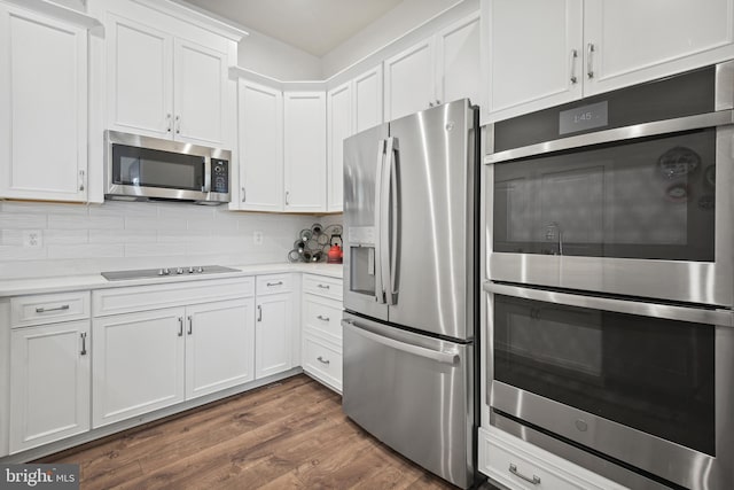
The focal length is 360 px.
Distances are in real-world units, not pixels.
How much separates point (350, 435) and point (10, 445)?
5.79 ft

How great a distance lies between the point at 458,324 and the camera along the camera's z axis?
1685mm

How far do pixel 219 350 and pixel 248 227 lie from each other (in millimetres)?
1188

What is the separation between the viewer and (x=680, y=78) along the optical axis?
1121 mm

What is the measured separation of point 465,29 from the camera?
199cm

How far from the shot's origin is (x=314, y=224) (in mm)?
3781

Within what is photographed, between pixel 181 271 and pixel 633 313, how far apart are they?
2.70 metres

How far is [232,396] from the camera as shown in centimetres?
271

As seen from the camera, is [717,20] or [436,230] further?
[436,230]

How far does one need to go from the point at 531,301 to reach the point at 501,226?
0.34 meters

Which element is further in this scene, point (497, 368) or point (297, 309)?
point (297, 309)

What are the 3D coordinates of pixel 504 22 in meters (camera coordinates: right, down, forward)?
(0.61, -0.98, 1.58)

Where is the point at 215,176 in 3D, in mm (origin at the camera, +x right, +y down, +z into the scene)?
(-1165, -528, 2738)

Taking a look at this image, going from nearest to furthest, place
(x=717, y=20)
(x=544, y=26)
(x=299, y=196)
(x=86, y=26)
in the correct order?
1. (x=717, y=20)
2. (x=544, y=26)
3. (x=86, y=26)
4. (x=299, y=196)

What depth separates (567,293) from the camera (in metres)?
1.39

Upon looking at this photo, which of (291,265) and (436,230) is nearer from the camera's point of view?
(436,230)

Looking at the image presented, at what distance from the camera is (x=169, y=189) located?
2.52m

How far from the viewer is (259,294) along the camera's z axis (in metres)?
2.78

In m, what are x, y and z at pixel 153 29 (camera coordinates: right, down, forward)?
(-1.46, -1.47, 2.44)

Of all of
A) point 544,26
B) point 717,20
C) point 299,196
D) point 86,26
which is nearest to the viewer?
point 717,20

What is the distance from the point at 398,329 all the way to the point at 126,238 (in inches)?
84.2

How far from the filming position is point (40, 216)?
91.9 inches

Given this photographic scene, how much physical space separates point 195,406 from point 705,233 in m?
2.92
